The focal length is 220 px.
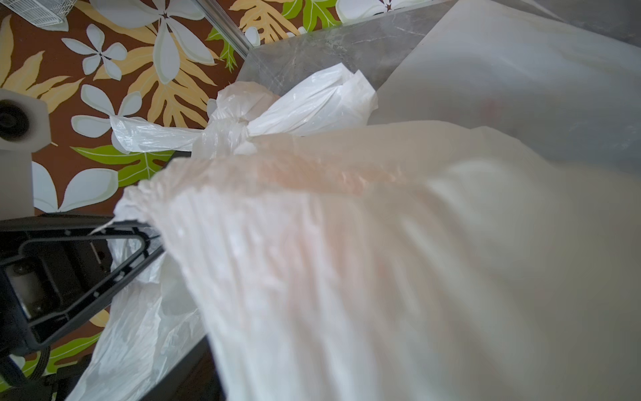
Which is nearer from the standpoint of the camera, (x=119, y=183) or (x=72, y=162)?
(x=72, y=162)

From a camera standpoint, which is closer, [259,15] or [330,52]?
[330,52]

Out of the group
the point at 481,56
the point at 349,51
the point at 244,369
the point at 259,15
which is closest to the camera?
the point at 244,369

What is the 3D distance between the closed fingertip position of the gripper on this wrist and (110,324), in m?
0.139

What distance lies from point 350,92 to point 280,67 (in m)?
0.460

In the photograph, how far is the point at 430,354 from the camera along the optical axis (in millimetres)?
76

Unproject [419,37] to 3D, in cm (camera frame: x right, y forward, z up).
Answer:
(16.1, 36.0, 24.3)

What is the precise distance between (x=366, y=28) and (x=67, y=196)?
722mm

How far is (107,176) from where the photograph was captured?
0.542 m

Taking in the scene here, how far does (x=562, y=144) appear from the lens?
0.211 m

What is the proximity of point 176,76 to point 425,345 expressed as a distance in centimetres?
76.9

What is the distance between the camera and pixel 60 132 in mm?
471

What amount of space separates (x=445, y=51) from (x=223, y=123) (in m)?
0.302

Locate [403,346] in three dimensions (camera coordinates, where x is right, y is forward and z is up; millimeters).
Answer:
(25, 67, -41)

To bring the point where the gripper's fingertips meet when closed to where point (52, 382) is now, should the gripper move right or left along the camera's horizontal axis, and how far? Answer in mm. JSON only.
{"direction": "left", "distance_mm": 385}

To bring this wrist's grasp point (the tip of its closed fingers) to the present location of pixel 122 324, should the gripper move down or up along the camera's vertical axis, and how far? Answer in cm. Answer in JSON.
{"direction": "down", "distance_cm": 2.1}

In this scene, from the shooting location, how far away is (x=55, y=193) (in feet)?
1.590

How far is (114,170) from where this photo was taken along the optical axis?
1.806 ft

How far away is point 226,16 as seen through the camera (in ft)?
2.103

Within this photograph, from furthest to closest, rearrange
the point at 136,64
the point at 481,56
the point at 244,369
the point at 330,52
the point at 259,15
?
1. the point at 259,15
2. the point at 136,64
3. the point at 330,52
4. the point at 481,56
5. the point at 244,369

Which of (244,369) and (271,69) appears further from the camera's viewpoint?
(271,69)

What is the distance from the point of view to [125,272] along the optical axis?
13.3cm

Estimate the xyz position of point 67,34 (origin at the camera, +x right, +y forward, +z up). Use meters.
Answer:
(-0.506, 0.451, 0.310)

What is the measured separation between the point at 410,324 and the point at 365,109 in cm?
15.5

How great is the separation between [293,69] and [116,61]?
0.405 m

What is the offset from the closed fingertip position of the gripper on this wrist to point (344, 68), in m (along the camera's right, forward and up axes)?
(0.020, 0.085, 0.149)

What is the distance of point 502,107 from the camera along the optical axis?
249 mm
